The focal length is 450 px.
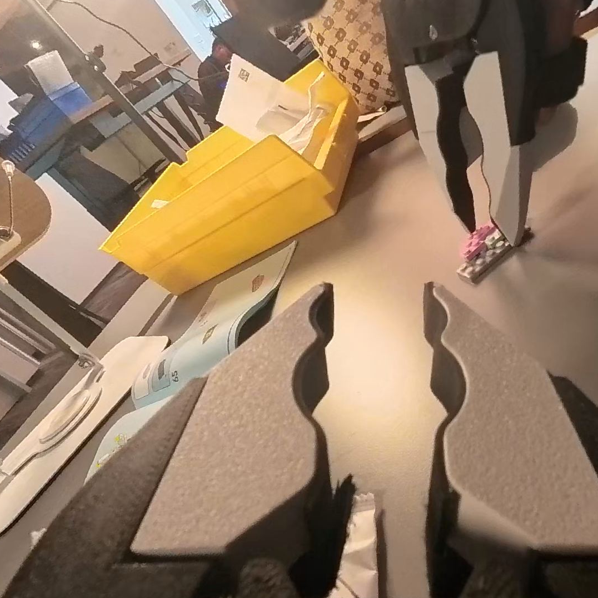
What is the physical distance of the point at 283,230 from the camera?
514 millimetres

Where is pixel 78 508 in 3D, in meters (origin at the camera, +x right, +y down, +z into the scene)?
(-0.032, 0.033, 0.074)

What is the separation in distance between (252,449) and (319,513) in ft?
0.05

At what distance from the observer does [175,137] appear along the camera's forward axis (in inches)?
143.64

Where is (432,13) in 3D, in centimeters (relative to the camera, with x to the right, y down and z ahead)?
(6.4, -12.9, 20.7)

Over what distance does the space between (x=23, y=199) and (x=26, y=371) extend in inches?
170.10

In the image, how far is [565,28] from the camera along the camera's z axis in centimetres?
19.6

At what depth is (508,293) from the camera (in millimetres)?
224

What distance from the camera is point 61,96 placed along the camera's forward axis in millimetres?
2234

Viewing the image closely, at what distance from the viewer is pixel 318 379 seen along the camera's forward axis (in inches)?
4.07

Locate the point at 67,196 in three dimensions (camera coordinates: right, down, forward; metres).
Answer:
(-2.191, -0.976, 5.154)

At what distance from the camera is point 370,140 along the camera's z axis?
0.59m

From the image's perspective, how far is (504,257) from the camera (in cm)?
24.7

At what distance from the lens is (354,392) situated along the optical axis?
248 mm
